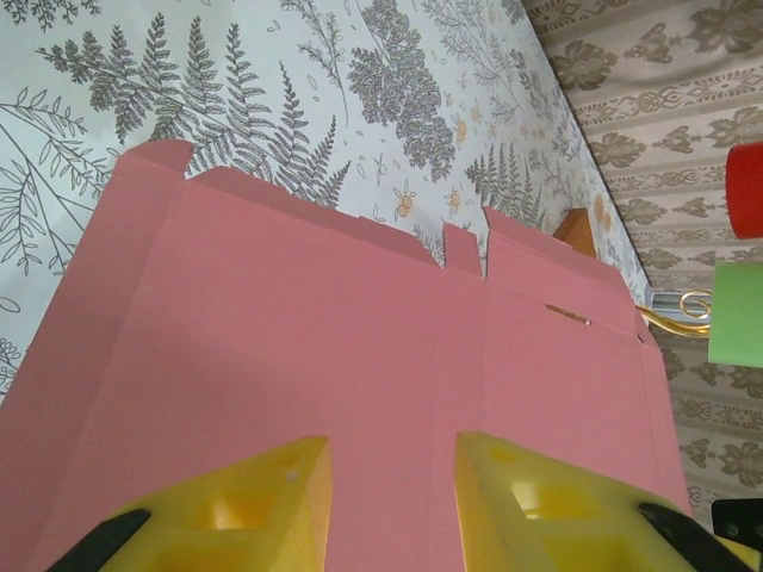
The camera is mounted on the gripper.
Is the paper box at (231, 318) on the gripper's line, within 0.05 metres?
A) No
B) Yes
A
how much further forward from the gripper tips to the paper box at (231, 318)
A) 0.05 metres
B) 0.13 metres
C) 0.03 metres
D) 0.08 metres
D
